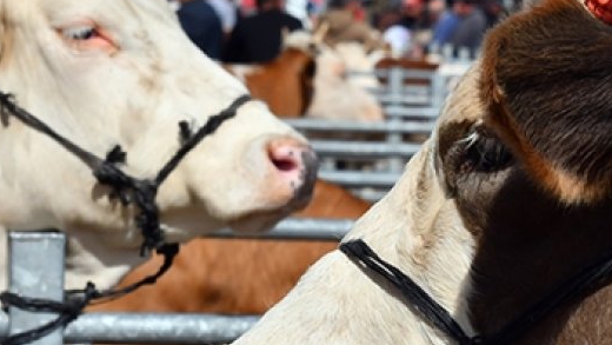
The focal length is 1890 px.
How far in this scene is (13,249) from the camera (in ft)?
12.0

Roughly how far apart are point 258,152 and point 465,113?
2081 millimetres

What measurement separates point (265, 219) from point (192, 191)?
0.63 feet

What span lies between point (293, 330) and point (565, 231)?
15.0 inches

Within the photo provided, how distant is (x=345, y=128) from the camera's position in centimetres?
947

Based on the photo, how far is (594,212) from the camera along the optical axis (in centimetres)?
210

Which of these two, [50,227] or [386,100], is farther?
[386,100]

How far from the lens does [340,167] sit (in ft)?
43.4

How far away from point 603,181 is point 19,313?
184cm

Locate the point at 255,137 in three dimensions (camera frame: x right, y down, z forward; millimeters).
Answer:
(-112, -80, 4290)

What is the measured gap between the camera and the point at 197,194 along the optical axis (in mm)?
4238

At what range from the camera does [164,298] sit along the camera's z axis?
7170 millimetres

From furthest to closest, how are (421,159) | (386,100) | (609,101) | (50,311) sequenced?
(386,100), (50,311), (421,159), (609,101)

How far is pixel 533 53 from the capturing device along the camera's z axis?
2.01 m

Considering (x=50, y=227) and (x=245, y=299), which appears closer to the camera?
(x=50, y=227)

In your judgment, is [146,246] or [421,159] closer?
[421,159]

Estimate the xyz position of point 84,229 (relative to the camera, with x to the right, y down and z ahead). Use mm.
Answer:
(-492, 126, 4247)

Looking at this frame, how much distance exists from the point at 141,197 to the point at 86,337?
1.80 feet

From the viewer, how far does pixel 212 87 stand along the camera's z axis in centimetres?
435

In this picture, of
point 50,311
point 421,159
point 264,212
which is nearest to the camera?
point 421,159

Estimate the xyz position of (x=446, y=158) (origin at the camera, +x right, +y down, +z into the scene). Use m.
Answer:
(0.17, -0.02, 2.23)

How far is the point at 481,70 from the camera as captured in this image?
2.09 metres

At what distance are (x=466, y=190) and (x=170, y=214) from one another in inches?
84.1
